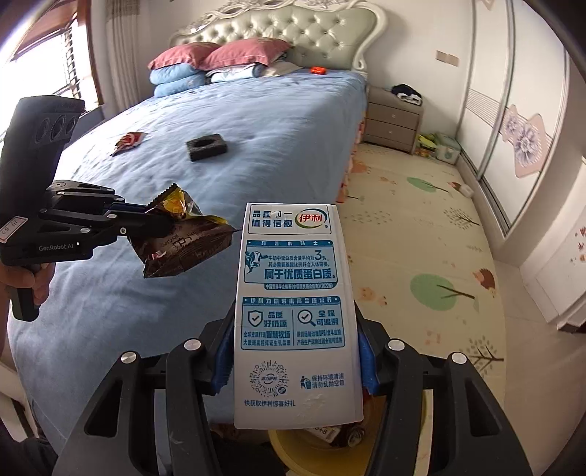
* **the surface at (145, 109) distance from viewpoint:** 94.9 centimetres
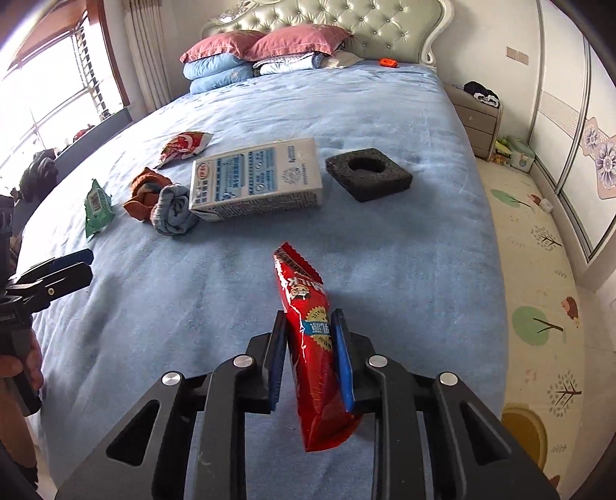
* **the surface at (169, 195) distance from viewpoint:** 18.9 centimetres
